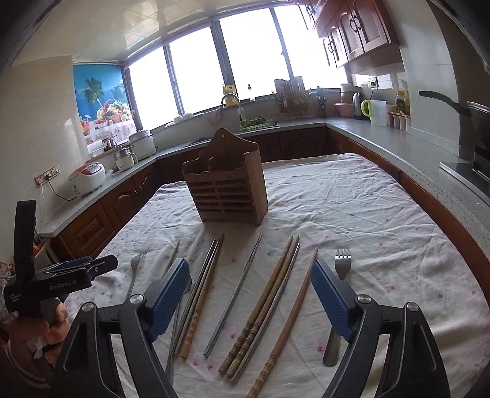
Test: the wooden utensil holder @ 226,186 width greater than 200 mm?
no
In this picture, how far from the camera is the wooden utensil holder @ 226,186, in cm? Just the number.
34.4
